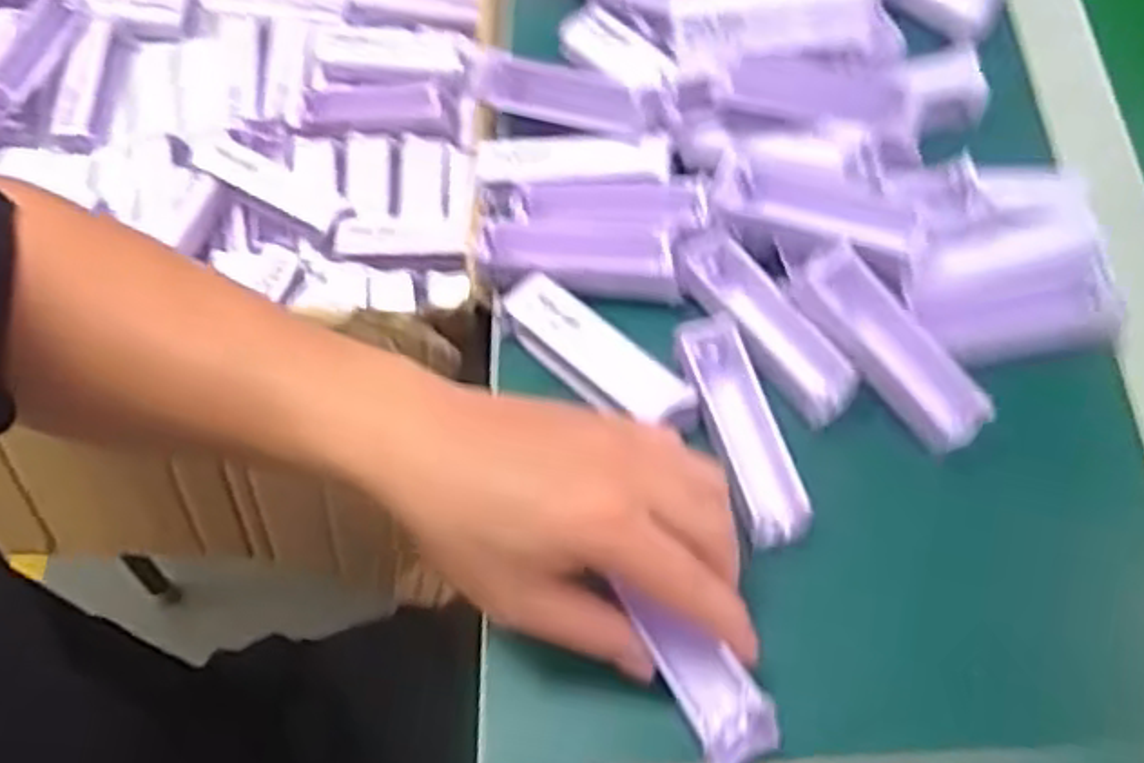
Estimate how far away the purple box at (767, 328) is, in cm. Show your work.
Endpoints: (684, 237), (845, 411)
Actual span ~ 11.1 cm
Apparent span = sqrt((845 - 684)**2 + (411 - 237)**2) = 237 px
Focal length ~ 1040 px
Depth = focal length * actual span / apparent span = 1040 * 11.1 / 237 = 48.7 cm
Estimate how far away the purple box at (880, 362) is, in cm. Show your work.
Endpoints: (806, 259), (974, 441)
Actual span ~ 11.1 cm
Apparent span = sqrt((974 - 806)**2 + (441 - 259)**2) = 248 px
Depth = focal length * actual span / apparent span = 1040 * 11.1 / 248 = 46.5 cm
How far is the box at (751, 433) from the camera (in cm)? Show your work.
Endpoints: (699, 317), (790, 545)
Actual span ~ 10.9 cm
Apparent span = sqrt((790 - 699)**2 + (545 - 317)**2) = 245 px
Depth = focal length * actual span / apparent span = 1040 * 10.9 / 245 = 46.3 cm
